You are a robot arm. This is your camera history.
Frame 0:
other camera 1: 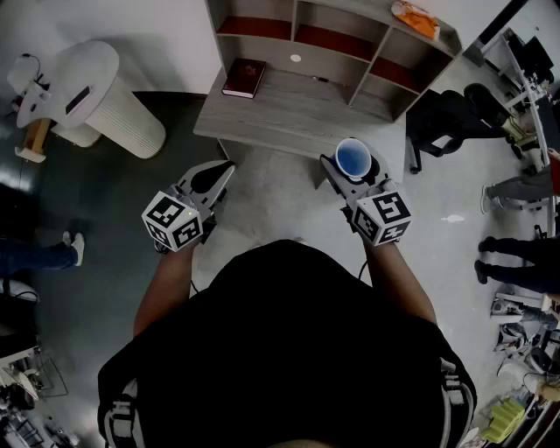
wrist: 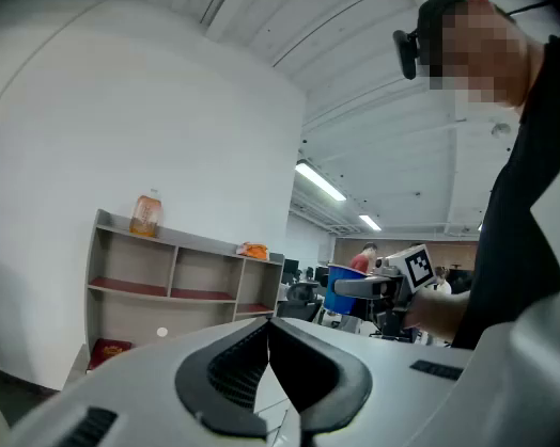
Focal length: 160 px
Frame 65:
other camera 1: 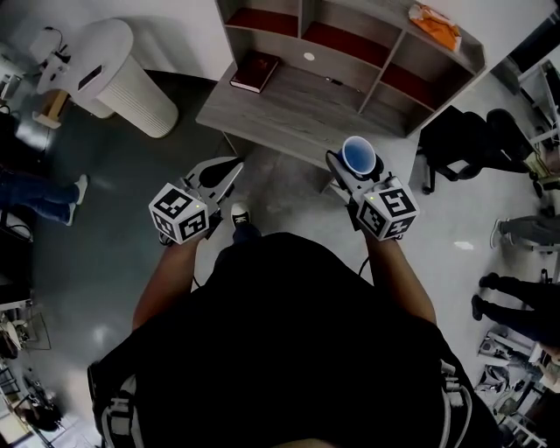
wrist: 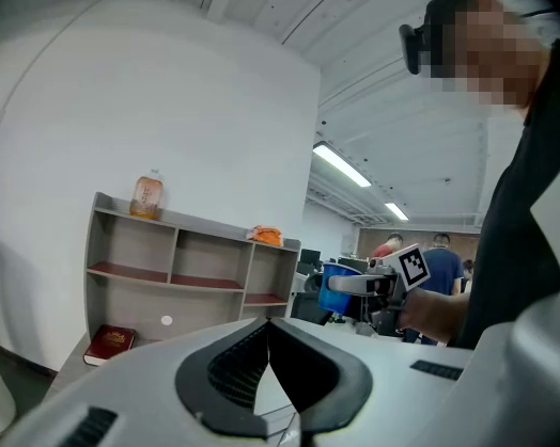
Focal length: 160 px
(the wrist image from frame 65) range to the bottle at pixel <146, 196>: 18.7 inches
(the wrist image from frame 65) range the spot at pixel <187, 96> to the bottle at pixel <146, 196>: 22.2 inches
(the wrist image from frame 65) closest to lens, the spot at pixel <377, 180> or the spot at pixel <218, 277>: the spot at pixel <218, 277>
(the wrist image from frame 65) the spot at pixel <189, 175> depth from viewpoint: 25.5 inches
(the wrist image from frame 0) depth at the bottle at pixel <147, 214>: 20.0 inches
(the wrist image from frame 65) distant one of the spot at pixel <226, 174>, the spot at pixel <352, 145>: the spot at pixel <352, 145>
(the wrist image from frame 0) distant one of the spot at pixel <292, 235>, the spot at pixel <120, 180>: the spot at pixel <292, 235>
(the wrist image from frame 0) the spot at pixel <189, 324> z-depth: 24.9 inches
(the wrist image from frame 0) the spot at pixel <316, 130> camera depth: 75.7 inches
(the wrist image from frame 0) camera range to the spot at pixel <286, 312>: 46.4 inches
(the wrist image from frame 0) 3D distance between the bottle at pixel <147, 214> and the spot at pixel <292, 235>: 158.5 inches
